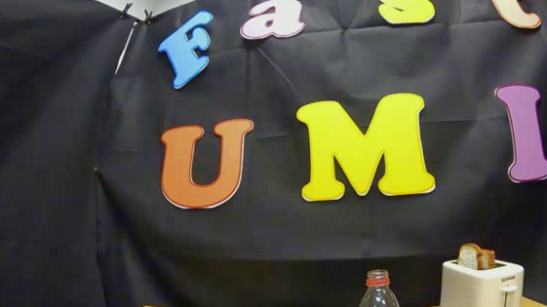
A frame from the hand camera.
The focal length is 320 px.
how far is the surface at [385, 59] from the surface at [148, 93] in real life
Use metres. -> 0.83 m
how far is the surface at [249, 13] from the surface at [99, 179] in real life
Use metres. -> 0.88 m
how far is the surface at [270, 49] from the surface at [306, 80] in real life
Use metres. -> 0.21 m
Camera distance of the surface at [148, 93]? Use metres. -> 1.10 m
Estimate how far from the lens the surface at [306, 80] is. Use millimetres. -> 927 mm
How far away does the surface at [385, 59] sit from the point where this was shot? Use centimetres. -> 86 cm
